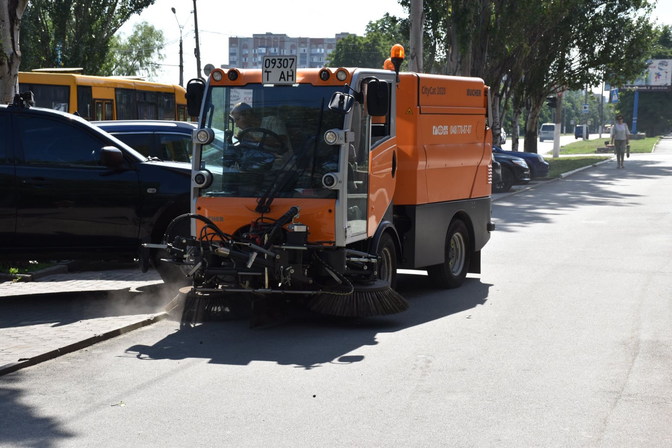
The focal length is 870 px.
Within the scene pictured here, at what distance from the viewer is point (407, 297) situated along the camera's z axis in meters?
10.0

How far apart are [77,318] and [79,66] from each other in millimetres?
30396

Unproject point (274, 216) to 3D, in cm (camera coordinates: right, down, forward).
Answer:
(-56, -7, 793)

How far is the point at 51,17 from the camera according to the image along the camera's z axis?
118 feet

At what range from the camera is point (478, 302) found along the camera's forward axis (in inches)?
381

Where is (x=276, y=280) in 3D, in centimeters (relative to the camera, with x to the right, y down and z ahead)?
(-53, 49, 764)

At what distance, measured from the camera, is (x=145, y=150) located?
40.2 ft

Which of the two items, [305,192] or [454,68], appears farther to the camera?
[454,68]

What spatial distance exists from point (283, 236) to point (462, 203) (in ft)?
12.2

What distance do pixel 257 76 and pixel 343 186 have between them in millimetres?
1438

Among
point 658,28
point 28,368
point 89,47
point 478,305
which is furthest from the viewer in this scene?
point 658,28

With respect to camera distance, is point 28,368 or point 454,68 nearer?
point 28,368

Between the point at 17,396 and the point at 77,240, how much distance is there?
11.5ft

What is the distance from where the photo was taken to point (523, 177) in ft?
89.5

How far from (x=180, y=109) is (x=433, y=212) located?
21021 mm

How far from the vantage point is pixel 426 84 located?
9789 millimetres

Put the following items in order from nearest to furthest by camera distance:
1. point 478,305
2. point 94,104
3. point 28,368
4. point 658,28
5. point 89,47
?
point 28,368 < point 478,305 < point 94,104 < point 89,47 < point 658,28

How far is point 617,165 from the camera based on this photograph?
4050 centimetres

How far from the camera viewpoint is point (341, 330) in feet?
26.7

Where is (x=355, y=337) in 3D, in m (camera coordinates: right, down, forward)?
(0.17, 1.02, 7.80)

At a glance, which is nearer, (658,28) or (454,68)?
(454,68)

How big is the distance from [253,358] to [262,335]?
0.88 m

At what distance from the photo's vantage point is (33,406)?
18.6 feet
